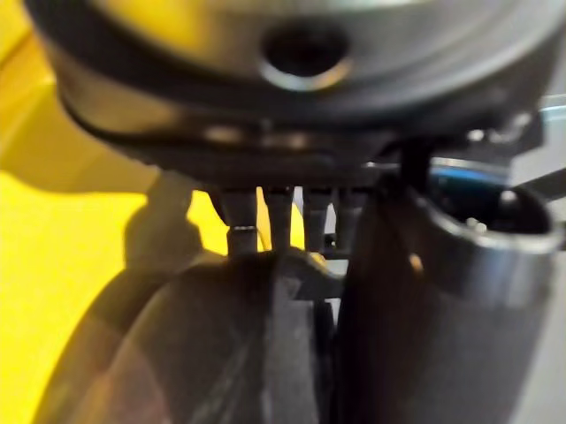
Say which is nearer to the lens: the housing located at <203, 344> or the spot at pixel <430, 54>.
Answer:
Should be the spot at pixel <430, 54>.
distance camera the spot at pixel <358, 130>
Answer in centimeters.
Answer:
5.1 centimeters from the camera.
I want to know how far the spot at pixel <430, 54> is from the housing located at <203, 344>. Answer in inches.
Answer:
Estimated: 3.0 inches.
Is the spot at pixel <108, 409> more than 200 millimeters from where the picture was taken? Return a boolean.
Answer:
false
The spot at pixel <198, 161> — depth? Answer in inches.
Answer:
About 2.5 inches.
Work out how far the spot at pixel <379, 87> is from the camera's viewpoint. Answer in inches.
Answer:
Roughly 1.8 inches.
